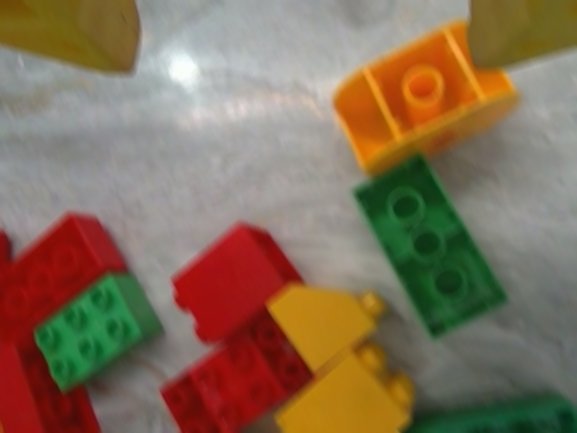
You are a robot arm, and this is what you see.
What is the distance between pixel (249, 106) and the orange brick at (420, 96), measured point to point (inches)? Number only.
3.5

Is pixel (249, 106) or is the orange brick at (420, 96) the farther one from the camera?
pixel (249, 106)

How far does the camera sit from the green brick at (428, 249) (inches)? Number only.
7.0

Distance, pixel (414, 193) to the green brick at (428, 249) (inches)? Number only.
0.9

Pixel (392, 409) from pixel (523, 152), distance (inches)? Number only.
4.5

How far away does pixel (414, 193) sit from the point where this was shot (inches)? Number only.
7.0

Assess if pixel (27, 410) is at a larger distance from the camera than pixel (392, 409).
yes

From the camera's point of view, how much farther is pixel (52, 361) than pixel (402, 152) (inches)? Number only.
1.7

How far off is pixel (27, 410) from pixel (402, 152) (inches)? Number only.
7.4

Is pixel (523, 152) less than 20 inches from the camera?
yes

